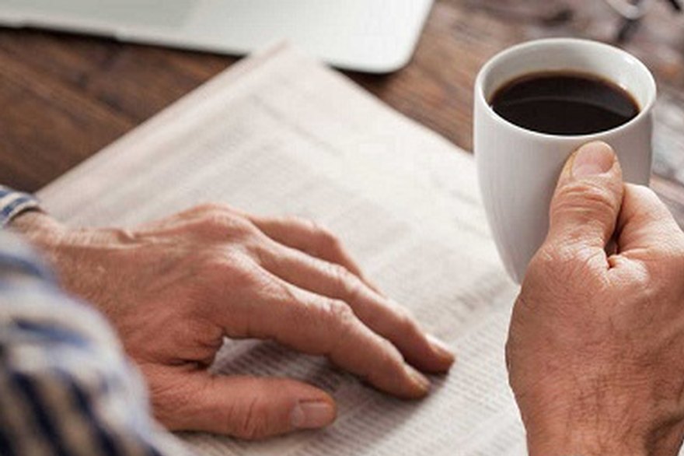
Query: Looking at the white ceramic cup, how wide is it?
(1) 7.8cm
(2) 5.2cm
Result: (1)
